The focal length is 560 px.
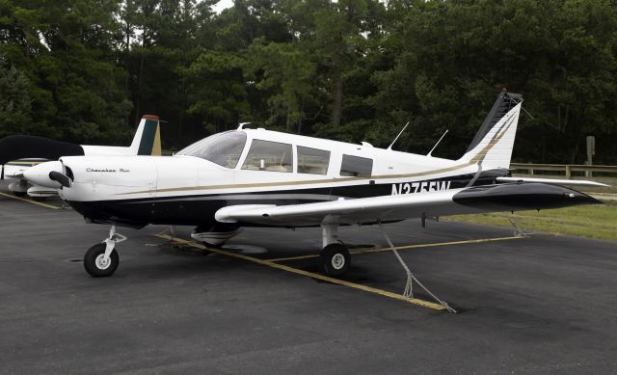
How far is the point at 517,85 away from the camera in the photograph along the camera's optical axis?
3541cm

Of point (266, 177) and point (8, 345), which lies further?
point (266, 177)

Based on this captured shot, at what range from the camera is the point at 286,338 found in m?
5.02

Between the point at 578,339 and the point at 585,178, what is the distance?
2131 centimetres

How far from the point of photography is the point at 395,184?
965cm

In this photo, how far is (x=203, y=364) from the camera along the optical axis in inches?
170

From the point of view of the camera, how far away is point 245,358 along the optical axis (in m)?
4.50

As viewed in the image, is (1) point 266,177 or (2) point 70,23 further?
(2) point 70,23

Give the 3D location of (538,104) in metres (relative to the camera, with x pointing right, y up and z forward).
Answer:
(13.98, 5.04, 33.84)

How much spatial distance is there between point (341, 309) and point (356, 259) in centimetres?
321

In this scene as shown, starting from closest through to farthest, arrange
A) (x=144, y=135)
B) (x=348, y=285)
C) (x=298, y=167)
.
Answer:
(x=348, y=285) < (x=298, y=167) < (x=144, y=135)

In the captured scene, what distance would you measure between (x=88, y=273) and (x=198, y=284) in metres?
1.58

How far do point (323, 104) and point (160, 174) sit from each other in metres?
40.8

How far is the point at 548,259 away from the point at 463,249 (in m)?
1.56

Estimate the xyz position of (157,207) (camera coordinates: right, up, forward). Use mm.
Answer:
(-2078, -279, 7664)

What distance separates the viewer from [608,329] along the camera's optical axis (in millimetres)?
5457

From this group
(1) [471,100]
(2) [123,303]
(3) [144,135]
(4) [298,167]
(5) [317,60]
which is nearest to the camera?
(2) [123,303]

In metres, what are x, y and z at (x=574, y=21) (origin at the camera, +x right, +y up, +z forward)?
(15.66, 9.78, 32.81)

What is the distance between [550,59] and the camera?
34312 mm

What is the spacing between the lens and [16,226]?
42.5 ft

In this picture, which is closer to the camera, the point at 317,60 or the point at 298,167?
the point at 298,167

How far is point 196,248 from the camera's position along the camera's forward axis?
997 cm

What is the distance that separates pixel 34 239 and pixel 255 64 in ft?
125
